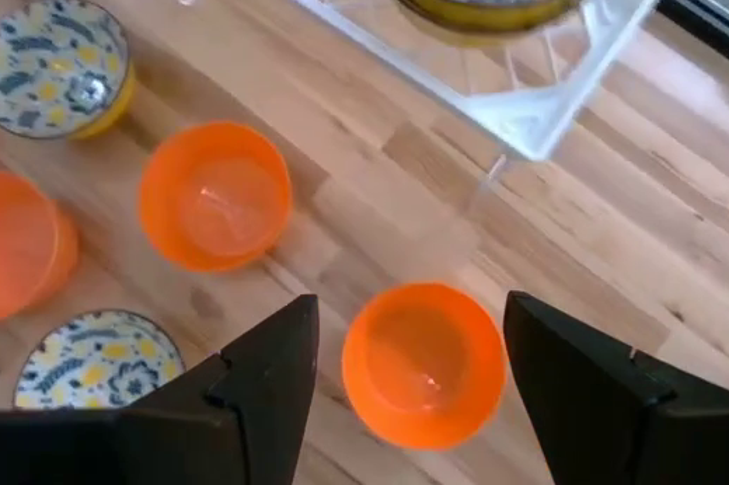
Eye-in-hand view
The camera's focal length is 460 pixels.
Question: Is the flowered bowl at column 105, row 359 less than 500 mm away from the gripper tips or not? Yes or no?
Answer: yes

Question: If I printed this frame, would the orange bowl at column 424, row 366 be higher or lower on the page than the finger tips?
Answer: lower

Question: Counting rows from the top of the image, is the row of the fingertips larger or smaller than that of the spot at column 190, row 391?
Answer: smaller

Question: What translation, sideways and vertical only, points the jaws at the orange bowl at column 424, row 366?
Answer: right by 28 mm; down by 176 mm

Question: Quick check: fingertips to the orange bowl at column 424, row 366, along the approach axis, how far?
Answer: around 215 mm

